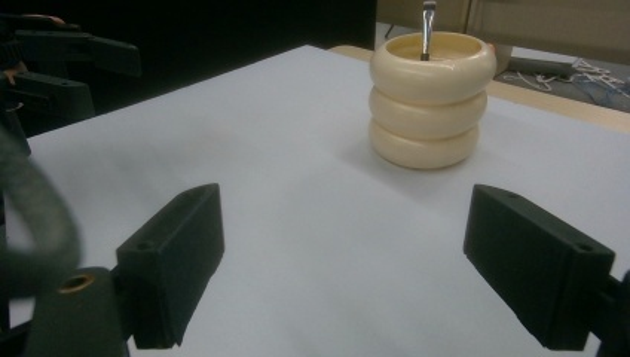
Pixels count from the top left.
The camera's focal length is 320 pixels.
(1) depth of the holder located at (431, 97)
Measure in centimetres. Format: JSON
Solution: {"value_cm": 25.2}
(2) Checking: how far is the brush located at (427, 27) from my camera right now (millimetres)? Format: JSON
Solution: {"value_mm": 293}
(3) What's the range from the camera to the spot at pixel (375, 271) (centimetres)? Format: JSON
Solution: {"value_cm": 22.4}
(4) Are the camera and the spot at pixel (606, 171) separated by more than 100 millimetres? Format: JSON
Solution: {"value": true}
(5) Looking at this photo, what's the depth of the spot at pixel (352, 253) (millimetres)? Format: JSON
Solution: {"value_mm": 237}
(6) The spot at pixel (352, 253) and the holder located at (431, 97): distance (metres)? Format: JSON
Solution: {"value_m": 0.135}
